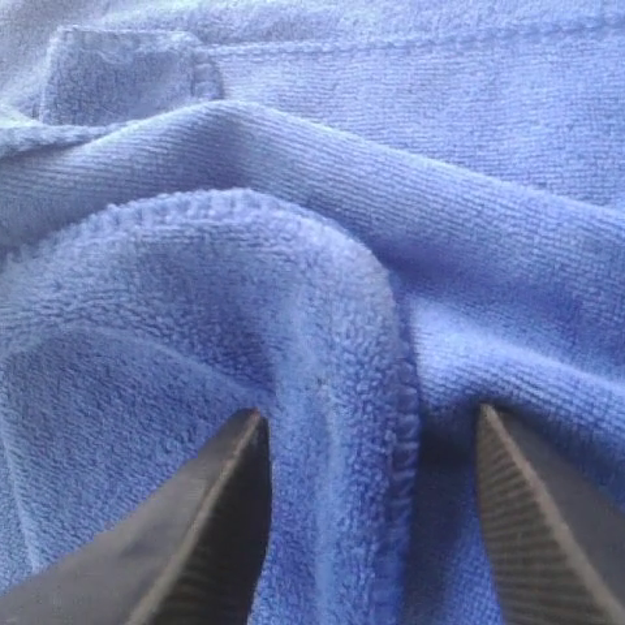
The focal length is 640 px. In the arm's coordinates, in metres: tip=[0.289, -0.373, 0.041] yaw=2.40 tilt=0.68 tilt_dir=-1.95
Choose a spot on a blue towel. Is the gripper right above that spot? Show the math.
Blue towel: pixel (360, 220)
Going straight down, the gripper lands at: (371, 454)
Offset right in the image ≈ -0.001 m
Offset up in the image ≈ 0.044 m
Image right, in the arm's axes = (cos(yaw), sin(yaw)) = (cos(2.40), sin(2.40)) = (-0.737, 0.675)
Image up, in the arm's axes = (-sin(yaw), cos(yaw)) = (-0.675, -0.737)
Move = offset right × image right + offset up × image up = -0.001 × (-0.737, 0.675) + 0.044 × (-0.675, -0.737) = (-0.029, -0.033) m
New position = tip + move = (0.289, -0.373) + (-0.029, -0.033) = (0.260, -0.406) m
Length of the move = √((-0.029)² + (-0.033)²) = 0.044 m
Lined up (within 0.02 m)? 0.044 ≥ 0.02, so no
